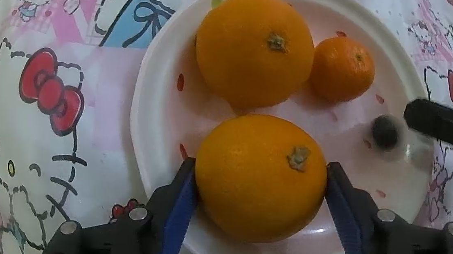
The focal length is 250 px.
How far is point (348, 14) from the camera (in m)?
0.175
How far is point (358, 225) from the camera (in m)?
0.071
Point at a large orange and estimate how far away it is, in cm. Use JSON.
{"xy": [260, 177], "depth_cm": 8.9}
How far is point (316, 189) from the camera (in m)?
0.097
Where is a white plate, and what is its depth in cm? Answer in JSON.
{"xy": [162, 81], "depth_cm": 12.1}
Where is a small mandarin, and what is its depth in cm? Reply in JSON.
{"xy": [343, 69], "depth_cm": 14.4}
